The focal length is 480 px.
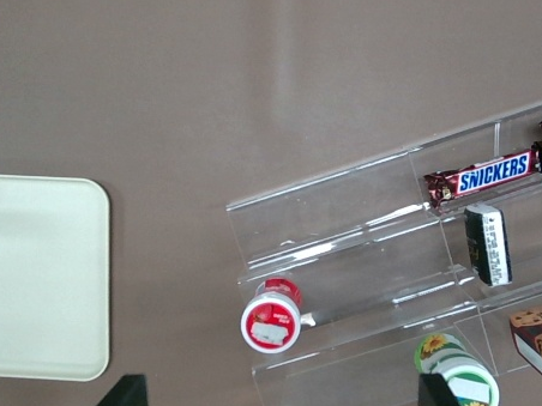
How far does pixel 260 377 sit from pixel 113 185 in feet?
0.97

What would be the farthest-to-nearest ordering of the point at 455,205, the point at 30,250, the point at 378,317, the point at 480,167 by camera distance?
1. the point at 30,250
2. the point at 378,317
3. the point at 455,205
4. the point at 480,167

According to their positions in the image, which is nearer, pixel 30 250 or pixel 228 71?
pixel 228 71

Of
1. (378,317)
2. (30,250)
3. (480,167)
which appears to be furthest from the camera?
(30,250)

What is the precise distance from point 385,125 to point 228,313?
1.002ft

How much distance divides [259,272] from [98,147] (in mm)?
249

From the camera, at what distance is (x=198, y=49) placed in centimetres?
58.7

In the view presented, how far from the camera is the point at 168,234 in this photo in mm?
609

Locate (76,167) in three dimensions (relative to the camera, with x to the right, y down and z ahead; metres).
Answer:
(-0.238, -0.044, 0.616)

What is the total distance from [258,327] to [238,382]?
0.22 m

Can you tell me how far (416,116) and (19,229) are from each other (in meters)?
0.51

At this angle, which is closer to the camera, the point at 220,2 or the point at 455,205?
the point at 455,205

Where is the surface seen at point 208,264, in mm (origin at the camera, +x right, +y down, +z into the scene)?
(-78, 77, 605)

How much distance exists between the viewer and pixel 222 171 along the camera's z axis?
0.59m

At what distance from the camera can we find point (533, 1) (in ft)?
1.77

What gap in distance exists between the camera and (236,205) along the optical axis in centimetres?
59.2

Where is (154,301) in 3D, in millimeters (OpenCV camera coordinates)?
(-147, 125, 616)

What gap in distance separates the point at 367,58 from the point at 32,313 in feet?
1.73

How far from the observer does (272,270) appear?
0.59 meters

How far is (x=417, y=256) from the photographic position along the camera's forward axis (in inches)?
22.44

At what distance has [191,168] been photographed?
598 millimetres

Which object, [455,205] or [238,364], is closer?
[455,205]

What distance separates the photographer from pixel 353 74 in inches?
22.32
